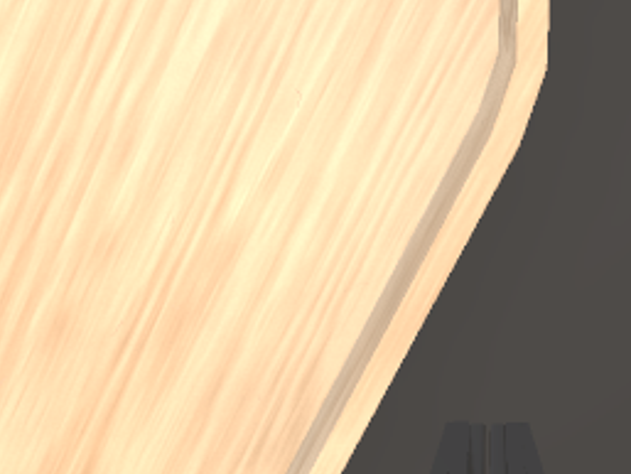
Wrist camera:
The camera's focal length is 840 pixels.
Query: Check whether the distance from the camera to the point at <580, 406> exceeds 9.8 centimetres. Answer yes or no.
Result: yes
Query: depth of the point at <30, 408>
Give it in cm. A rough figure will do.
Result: Close to 23 centimetres.
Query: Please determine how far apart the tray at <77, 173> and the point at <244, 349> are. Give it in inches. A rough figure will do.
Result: My estimate is 2 inches.
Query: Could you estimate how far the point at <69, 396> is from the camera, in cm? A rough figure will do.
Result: 23 centimetres or so.
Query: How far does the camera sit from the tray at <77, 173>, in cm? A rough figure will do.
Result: About 21 centimetres from the camera.
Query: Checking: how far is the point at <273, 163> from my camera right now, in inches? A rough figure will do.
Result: About 8 inches from the camera.
